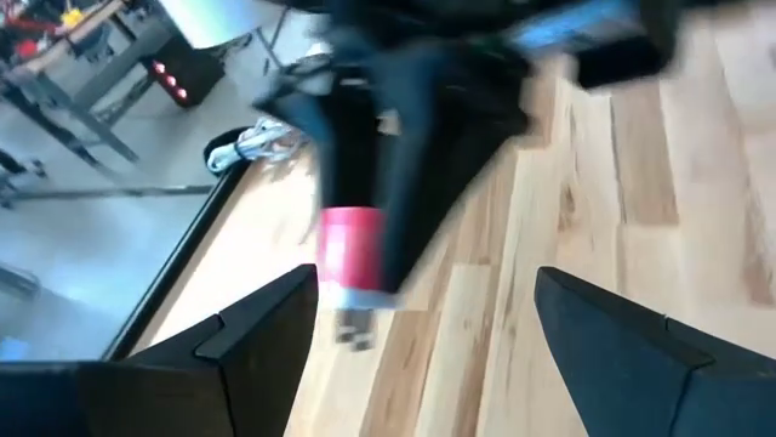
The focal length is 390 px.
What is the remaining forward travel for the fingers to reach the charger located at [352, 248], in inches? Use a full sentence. Measured along the approach axis, the fingertips are short of the charger located at [352, 248] by 0.8 in.
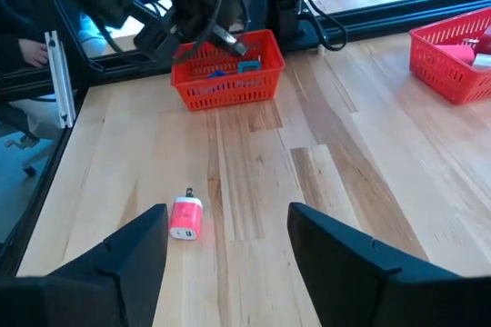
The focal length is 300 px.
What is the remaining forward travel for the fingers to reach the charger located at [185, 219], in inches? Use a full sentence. Measured along the approach axis, the fingertips are short of the charger located at [185, 219] by 6.2 in.
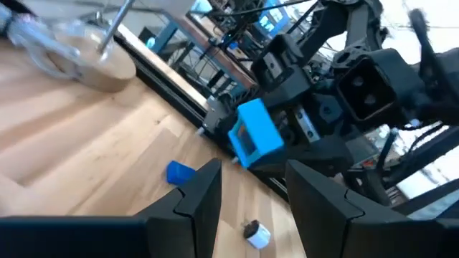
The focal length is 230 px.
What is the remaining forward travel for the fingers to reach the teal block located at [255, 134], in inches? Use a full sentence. Measured along the approach axis, the fingertips are short of the teal block located at [255, 134] by 1.7 in.
